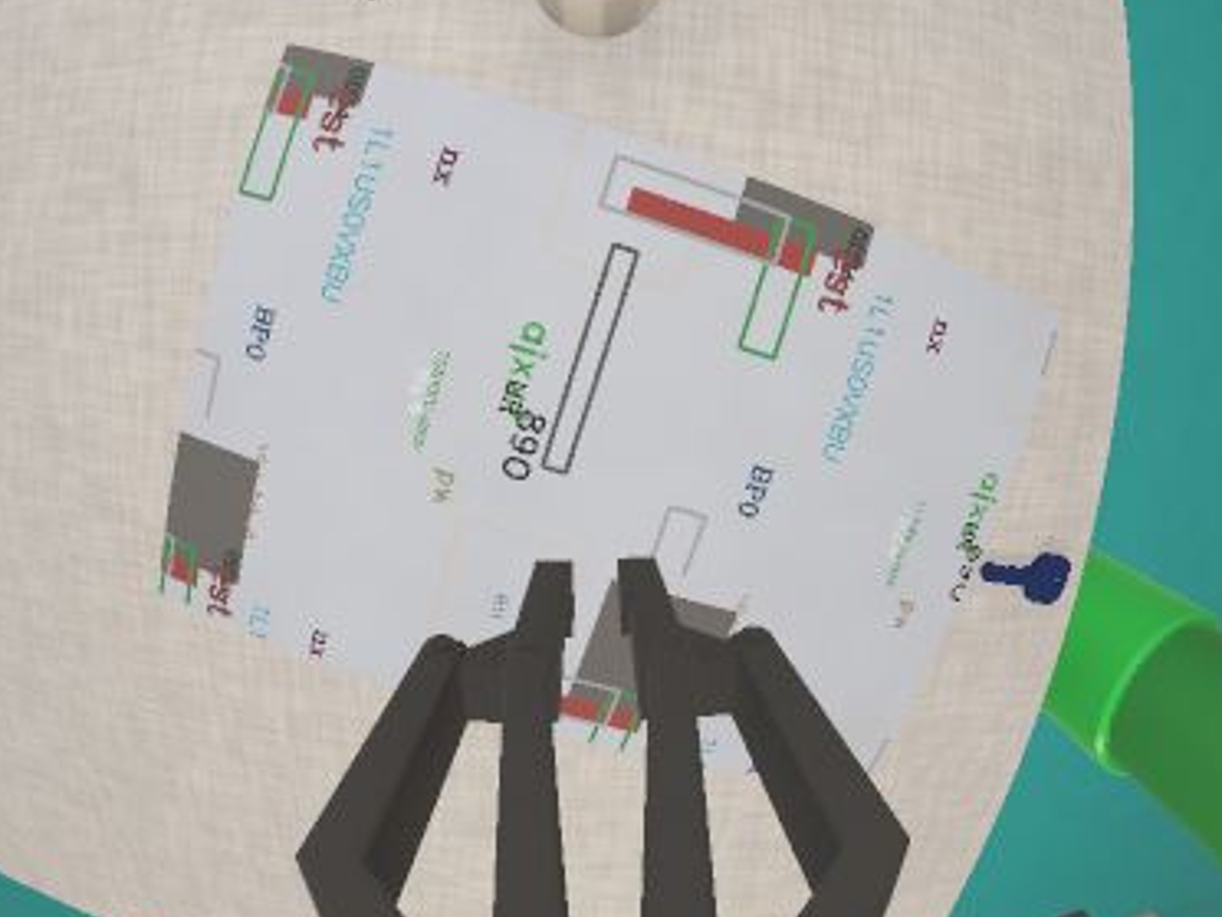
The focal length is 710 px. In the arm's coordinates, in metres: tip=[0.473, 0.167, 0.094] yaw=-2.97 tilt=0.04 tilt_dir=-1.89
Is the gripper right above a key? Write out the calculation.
Key: at (1033, 576)
Going straight down, the gripper lands at: (589, 491)
Gap right in the image ≈ 0.175 m
Gap up in the image ≈ -0.048 m
Image right, in the arm's axes = (cos(yaw), sin(yaw)) = (cos(-2.97), sin(-2.97)) = (-0.985, -0.171)
Image up, in the arm's axes = (-sin(yaw), cos(yaw)) = (0.171, -0.985)
Move = gap right · image right + gap up · image up = 0.175 · (-0.985, -0.171) + (-0.048) · (0.171, -0.985) = (-0.181, 0.017) m
Goal = tip + move = (0.473, 0.167) + (-0.181, 0.017) = (0.292, 0.184) m
Length of the move = √((-0.181)² + 0.017²) = 0.182 m
Lined up (within 0.02 m)? 0.182 ≥ 0.02, so no
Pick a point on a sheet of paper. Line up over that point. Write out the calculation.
Sheet of paper: at (583, 402)
Going straight down, the gripper lands at: (589, 491)
Gap right in the image ≈ -0.001 m
Gap up in the image ≈ 0.030 m
Image right, in the arm's axes = (cos(yaw), sin(yaw)) = (cos(-2.97), sin(-2.97)) = (-0.985, -0.171)
Image up, in the arm's axes = (-sin(yaw), cos(yaw)) = (0.171, -0.985)
Move = gap right · image right + gap up · image up = -0.001 · (-0.985, -0.171) + 0.030 · (0.171, -0.985) = (0.006, -0.029) m
Goal = tip + move = (0.473, 0.167) + (0.006, -0.029) = (0.479, 0.138) m
Length of the move = √(0.006² + (-0.029)²) = 0.030 m
Lined up already (within 0.02 m)? 0.030 ≥ 0.02, so no
